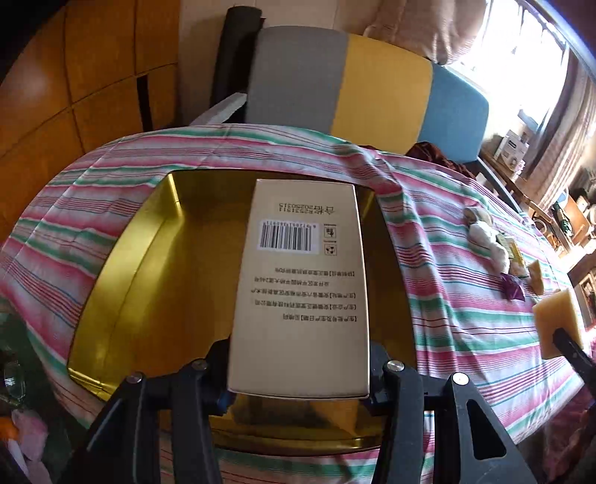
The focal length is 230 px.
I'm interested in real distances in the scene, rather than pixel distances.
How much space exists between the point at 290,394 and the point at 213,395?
0.027 metres

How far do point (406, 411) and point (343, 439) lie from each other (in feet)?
0.458

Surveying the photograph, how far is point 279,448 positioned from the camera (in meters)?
0.136

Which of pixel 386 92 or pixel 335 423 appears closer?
pixel 335 423

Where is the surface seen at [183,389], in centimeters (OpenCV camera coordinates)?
(-3.7, 4.3, 6.1)

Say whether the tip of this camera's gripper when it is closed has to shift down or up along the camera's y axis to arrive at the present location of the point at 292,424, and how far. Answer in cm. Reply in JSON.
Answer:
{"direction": "down", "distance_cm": 10.0}

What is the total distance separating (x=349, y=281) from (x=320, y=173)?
31.8 centimetres

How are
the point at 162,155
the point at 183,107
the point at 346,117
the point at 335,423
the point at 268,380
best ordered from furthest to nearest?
the point at 183,107 → the point at 346,117 → the point at 162,155 → the point at 335,423 → the point at 268,380

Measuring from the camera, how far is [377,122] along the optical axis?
782mm

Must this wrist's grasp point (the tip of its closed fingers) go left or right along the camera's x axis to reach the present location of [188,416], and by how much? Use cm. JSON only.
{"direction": "left", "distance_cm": 3.1}

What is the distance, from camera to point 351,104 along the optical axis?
748 millimetres

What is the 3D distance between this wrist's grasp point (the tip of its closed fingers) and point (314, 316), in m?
0.052

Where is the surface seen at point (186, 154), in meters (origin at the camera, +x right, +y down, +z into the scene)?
(-0.215, -0.207, 0.375)

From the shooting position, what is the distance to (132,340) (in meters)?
0.171

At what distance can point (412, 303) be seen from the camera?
233mm

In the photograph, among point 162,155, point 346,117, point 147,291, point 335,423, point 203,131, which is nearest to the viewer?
point 335,423

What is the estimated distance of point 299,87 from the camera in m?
0.725

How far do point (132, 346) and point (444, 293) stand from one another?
13.88 inches

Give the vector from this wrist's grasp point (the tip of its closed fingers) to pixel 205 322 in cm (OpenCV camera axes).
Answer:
(-8.5, 2.3, 6.8)

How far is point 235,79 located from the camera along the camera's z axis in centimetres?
74.8

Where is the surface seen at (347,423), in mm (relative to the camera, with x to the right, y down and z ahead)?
(44, 139, 155)

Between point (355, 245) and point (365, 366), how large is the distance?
50mm

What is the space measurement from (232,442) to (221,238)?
21.6 cm

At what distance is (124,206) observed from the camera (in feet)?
0.908

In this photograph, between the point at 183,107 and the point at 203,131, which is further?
the point at 183,107

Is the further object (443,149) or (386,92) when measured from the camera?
(443,149)

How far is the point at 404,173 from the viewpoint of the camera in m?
0.408
